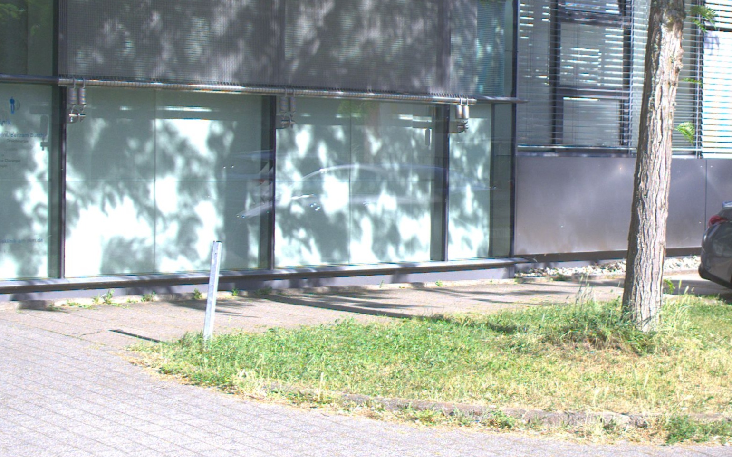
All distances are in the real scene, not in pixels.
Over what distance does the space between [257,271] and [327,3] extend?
383 centimetres

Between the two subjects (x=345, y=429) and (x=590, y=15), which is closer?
(x=345, y=429)

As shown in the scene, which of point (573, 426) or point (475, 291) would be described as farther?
point (475, 291)

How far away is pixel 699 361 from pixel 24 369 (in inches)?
181

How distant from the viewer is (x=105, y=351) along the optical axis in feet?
37.2

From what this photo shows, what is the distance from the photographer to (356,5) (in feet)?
50.0

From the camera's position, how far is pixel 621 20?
18729 millimetres

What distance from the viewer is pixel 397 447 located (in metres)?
8.86

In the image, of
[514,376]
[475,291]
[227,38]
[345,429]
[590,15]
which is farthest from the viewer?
[590,15]

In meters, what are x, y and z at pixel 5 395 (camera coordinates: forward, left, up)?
(9.73, 2.14, -0.99)

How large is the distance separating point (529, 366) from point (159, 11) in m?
4.84

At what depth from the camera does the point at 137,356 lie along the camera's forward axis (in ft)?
36.7

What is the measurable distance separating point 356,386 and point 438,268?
610cm

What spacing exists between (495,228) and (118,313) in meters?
5.07

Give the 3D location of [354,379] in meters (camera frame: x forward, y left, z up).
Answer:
(10.38, 0.07, -0.95)

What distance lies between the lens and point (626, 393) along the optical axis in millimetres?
10361

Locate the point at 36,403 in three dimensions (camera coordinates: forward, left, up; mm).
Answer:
(9559, 1924, -1014)

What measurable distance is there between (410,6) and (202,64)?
2.47 m

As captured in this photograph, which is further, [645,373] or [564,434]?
[645,373]

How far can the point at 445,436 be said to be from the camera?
9191mm

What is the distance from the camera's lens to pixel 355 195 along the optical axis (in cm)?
1580

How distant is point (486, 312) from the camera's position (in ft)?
46.9

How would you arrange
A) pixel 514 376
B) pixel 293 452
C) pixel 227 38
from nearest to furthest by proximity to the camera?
pixel 293 452 < pixel 514 376 < pixel 227 38
